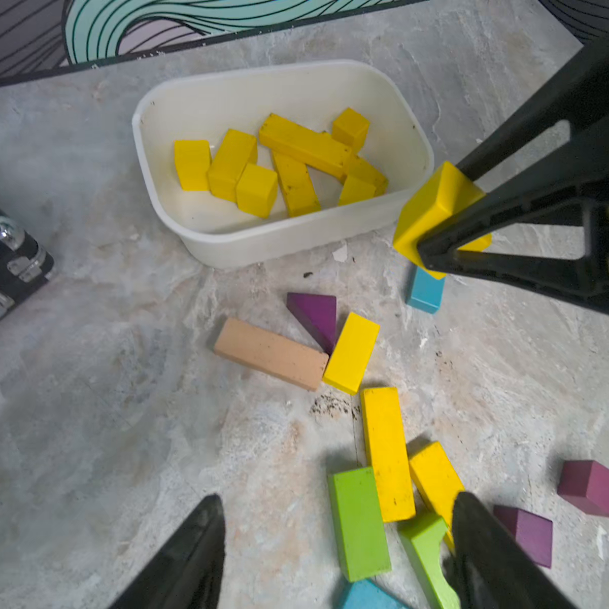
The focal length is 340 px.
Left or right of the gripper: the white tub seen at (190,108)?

Left.

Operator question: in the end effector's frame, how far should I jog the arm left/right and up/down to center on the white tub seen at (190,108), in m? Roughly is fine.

Left by 0.14m, then up by 0.10m.

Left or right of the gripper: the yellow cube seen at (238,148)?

Left.

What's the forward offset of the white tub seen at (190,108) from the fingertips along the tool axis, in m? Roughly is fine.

0.30m.

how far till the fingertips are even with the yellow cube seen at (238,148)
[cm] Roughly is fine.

29cm.

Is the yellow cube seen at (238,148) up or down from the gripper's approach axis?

Up.

